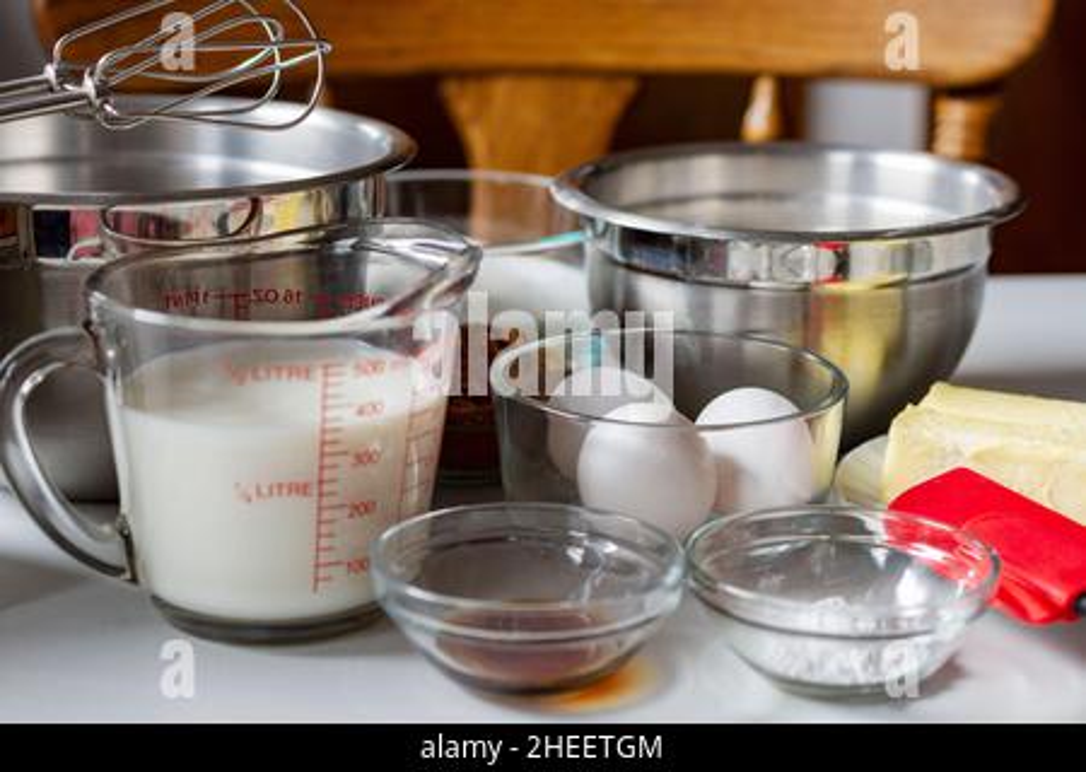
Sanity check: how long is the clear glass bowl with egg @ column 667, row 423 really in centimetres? 12.1 centimetres.
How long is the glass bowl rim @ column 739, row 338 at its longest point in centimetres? 12.7 centimetres.
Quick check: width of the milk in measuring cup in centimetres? 9.3 centimetres.
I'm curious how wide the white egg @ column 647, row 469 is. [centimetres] 4.9 centimetres.
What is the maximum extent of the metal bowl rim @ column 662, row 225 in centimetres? 18.8 centimetres.
